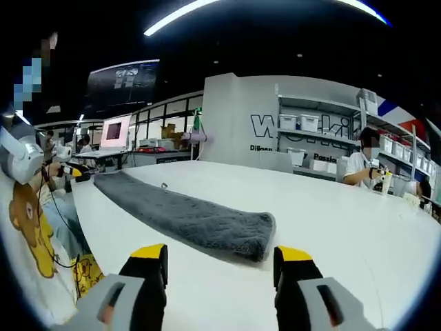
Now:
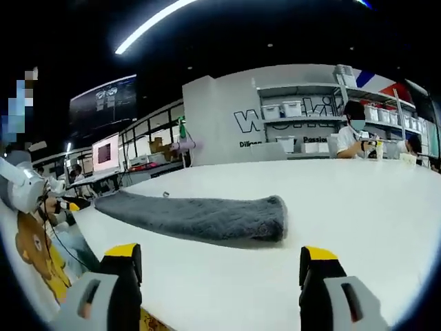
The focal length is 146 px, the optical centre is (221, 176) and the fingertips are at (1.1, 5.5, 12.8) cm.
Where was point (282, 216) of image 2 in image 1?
[267, 238]
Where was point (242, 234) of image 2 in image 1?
[225, 247]
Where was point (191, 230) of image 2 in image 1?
[179, 231]
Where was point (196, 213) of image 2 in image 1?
[187, 213]
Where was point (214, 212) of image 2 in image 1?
[205, 217]
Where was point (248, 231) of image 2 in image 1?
[231, 246]
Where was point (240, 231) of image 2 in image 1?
[224, 244]
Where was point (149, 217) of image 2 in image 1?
[142, 206]
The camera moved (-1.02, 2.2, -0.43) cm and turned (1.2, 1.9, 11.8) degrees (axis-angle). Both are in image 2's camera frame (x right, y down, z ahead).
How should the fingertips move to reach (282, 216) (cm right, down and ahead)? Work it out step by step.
In image 1: (267, 238)
Lens distortion: too large to triangulate
Depth by eye ≈ 20.8 cm
Right of the camera ≈ 9.5 cm
Down from the camera ≈ 6.3 cm
Offset = (right, down, depth) - fingertips = (9.5, 6.3, 20.8) - (1.1, 5.5, 12.8) = (8.4, 0.8, 8.0) cm
Would closing now pinch that exact spot? no
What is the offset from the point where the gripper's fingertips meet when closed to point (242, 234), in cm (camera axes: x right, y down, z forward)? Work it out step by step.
In image 1: (225, 247)
Lens distortion: too large to triangulate
Depth by eye ≈ 21.1 cm
Right of the camera ≈ 3.3 cm
Down from the camera ≈ 9.0 cm
Offset = (right, down, depth) - fingertips = (3.3, 9.0, 21.1) - (1.1, 5.5, 12.8) = (2.2, 3.5, 8.3) cm
Would closing now pinch that exact spot? no
